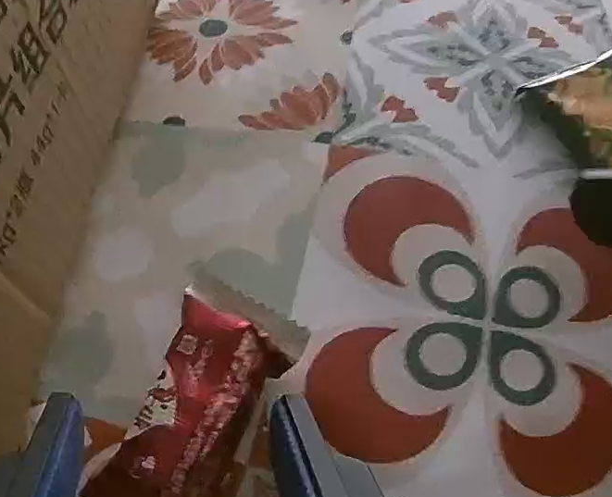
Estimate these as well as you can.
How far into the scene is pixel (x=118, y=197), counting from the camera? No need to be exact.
159 millimetres.
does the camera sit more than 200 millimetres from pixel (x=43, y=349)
No.
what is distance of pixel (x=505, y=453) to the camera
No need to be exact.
123 millimetres.
